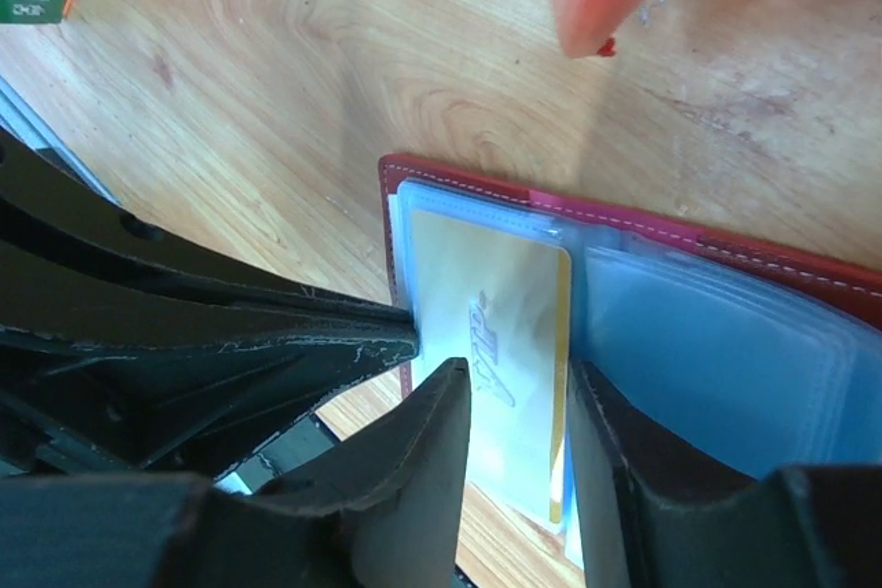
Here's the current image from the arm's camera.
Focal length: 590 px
- Are the gripper and the cream credit card near (x=489, y=285) aligned to within 22 mm?
- yes
- Along the approach direction, how far is the cream credit card near (x=489, y=285) past the fingertips (mm)? Tell me briefly.
- The approach-axis offset between the TCP and the cream credit card near (x=489, y=285) is 20 mm.
